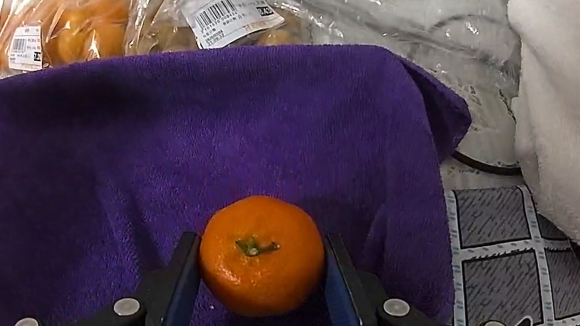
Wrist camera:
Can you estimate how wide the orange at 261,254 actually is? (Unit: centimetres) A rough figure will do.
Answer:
Around 4 centimetres across.
